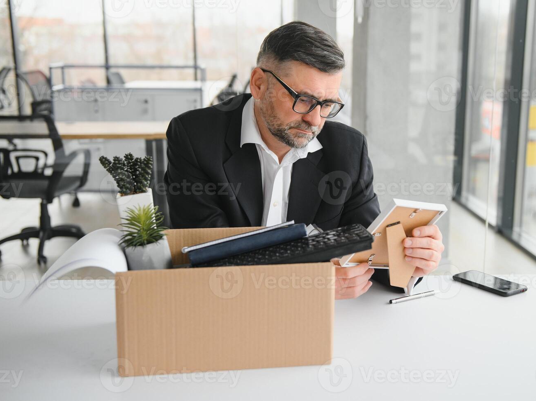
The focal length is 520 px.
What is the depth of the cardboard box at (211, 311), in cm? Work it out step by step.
Edges: (115, 303), (334, 297)
Real span across the line of sight: about 35.9 cm
Span in the image = sqrt((334 - 115)^2 + (303 - 297)^2) = 219 px
Distance from the camera = focal length * real span / span in the image = 520 * 35.9 / 219 = 85.2 cm
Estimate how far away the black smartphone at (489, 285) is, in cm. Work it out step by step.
Edges: (457, 273), (521, 293)
Real span across the line of sight: about 15.8 cm
Span in the image = sqrt((521 - 457)^2 + (293 - 273)^2) = 67 px
Distance from the camera = focal length * real span / span in the image = 520 * 15.8 / 67 = 122.6 cm
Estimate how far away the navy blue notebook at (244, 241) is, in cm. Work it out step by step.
Edges: (187, 257), (306, 227)
Real span across the line of sight: about 21.5 cm
Span in the image = sqrt((306 - 187)^2 + (257 - 227)^2) = 123 px
Distance from the camera = focal length * real span / span in the image = 520 * 21.5 / 123 = 90.9 cm
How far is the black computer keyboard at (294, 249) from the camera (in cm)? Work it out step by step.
Edges: (199, 267), (362, 226)
Real span across the line of sight: about 28.2 cm
Span in the image = sqrt((362 - 199)^2 + (267 - 226)^2) = 168 px
Distance from the camera = focal length * real span / span in the image = 520 * 28.2 / 168 = 87.3 cm
